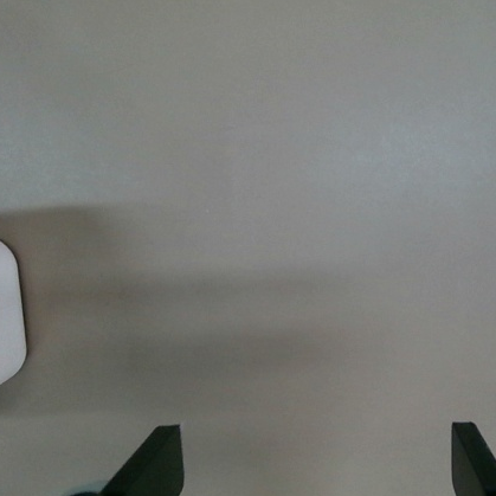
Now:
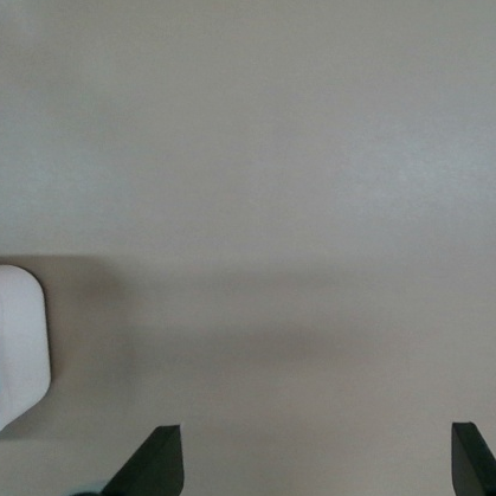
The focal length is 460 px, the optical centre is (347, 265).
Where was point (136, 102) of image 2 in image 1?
[113, 67]
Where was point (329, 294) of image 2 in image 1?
[312, 264]
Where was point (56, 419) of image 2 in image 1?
[32, 395]
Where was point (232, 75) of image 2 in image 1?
[212, 40]
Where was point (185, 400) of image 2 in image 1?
[166, 373]
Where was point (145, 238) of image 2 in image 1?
[123, 208]
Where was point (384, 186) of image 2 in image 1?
[367, 155]
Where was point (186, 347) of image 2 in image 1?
[167, 319]
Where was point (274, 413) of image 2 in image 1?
[257, 385]
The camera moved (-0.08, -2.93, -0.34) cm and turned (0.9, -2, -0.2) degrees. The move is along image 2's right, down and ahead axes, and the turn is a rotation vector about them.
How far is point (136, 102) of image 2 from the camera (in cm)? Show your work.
Match in image 1: (113, 67)
Lens distortion: small
With the camera's turn undone = (113, 67) rotated by (-0.9, 2, 0.2) degrees = (135, 78)
Parallax in y = 78 − 102 = -24 px
Pixels from centre = 78 − 265 = -187 px
Depth = (focal length × move down − pixels from centre × move ahead) ÷ parallax = (460 × (-2.93) − (-187) × (-0.34)) ÷ (-24) = (-1347.8 − 63.58) ÷ (-24) = -1411.38 ÷ (-24) = 58.8 cm
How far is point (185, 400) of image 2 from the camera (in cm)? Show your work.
Match in image 1: (166, 373)
Lens distortion: small
With the camera's turn undone = (166, 373) rotated by (-0.9, 2, 0.2) degrees = (183, 379)
Parallax in y = 379 − 400 = -21 px
Pixels from centre = 379 − 265 = 114 px
Depth = (focal length × move down − pixels from centre × move ahead) ÷ parallax = (460 × (-2.93) − 114 × (-0.34)) ÷ (-21) = (-1347.8 − (-38.76)) ÷ (-21) = -1309.04 ÷ (-21) = 62.3 cm
